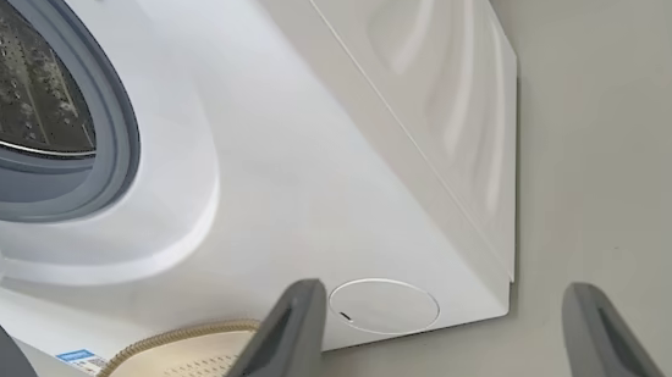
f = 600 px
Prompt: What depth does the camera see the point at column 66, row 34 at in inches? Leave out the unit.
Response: 16.1

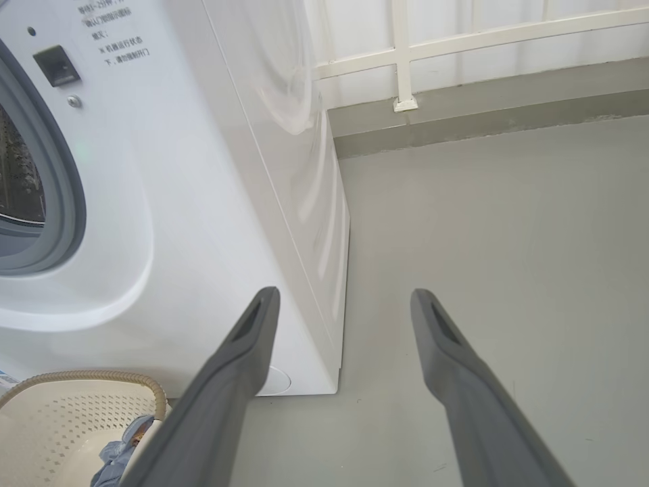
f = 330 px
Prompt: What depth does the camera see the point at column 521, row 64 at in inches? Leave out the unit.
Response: 37.6

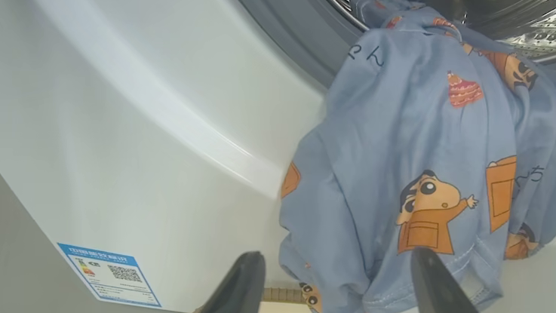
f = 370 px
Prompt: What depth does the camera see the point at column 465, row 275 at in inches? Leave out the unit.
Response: 8.1

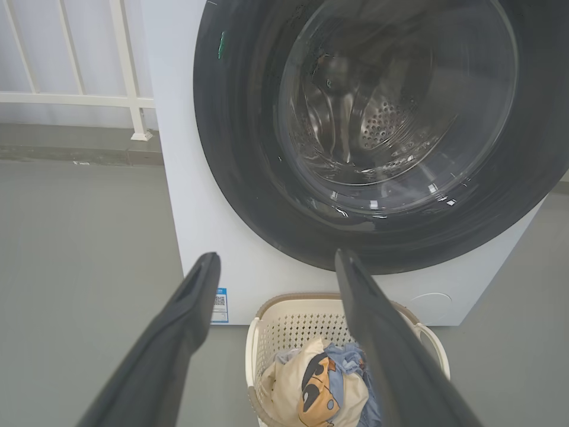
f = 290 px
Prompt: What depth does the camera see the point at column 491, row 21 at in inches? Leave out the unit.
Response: 12.1

